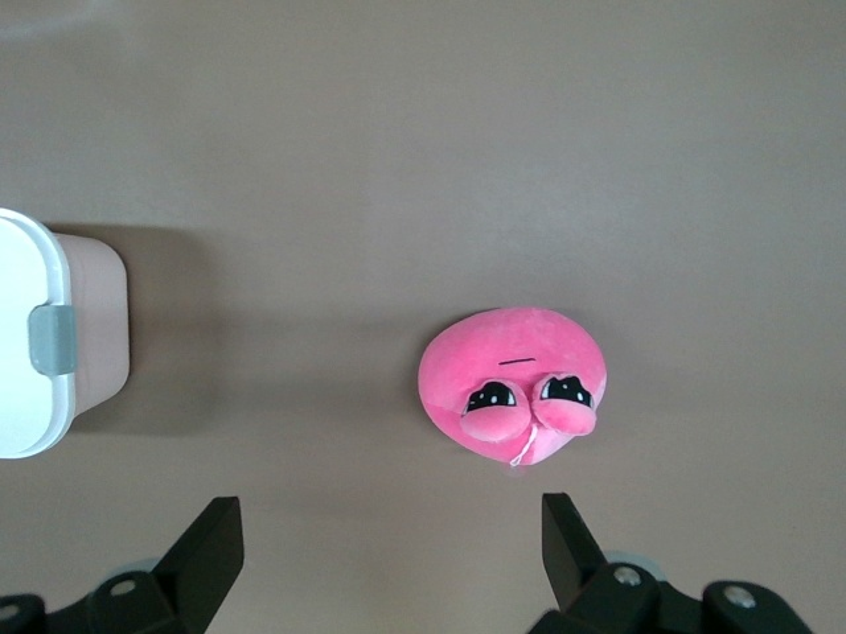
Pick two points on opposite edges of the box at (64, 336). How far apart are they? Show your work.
True size ≈ 20.2 cm
Opposite edges: (64, 235), (64, 435)
Size in the image = 435 − 235 = 200 px
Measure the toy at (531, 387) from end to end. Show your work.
True size ≈ 19.1 cm
Opposite edges: (418, 387), (606, 387)
Size in the image = 606 − 418 = 188 px
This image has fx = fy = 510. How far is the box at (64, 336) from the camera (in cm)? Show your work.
Depth = focal length × true size / size in the image = 510 × 20.2 / 200 = 51.5 cm
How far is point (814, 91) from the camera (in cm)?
54.9
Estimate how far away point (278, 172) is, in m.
0.59
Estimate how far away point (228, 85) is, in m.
0.58
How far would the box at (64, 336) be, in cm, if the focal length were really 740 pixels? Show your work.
Depth = focal length × true size / size in the image = 740 × 20.2 / 200 = 74.7 cm
